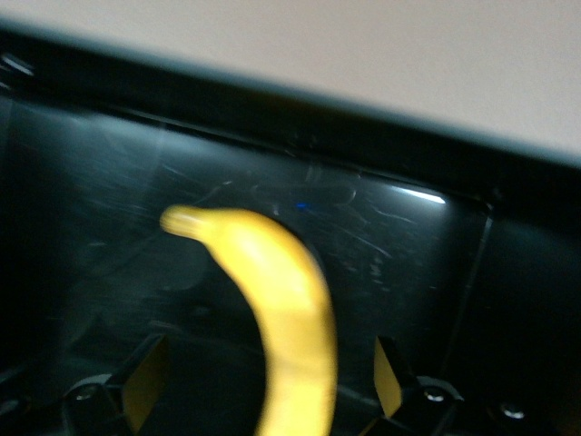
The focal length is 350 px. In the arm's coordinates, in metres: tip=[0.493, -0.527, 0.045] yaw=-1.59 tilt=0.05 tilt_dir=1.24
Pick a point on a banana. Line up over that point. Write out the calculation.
Banana: pixel (281, 309)
Spot straight below the gripper: (273, 345)
Offset right in the image ≈ 0.005 m
Offset up in the image ≈ 0.018 m
Image right, in the arm's axes = (cos(yaw), sin(yaw)) = (cos(-1.59), sin(-1.59)) = (-0.019, -1.000)
Image up, in the arm's axes = (-sin(yaw), cos(yaw)) = (1.000, -0.019)
Move = offset right × image right + offset up × image up = 0.005 × (-0.019, -1.000) + 0.018 × (1.000, -0.019) = (0.018, -0.005) m
Target = tip + move = (0.493, -0.527) + (0.018, -0.005) = (0.511, -0.532) m
Length of the move = √(0.018² + (-0.005)²) = 0.019 m
Already lined up (within 0.02 m)? 0.019 < 0.02, so yes
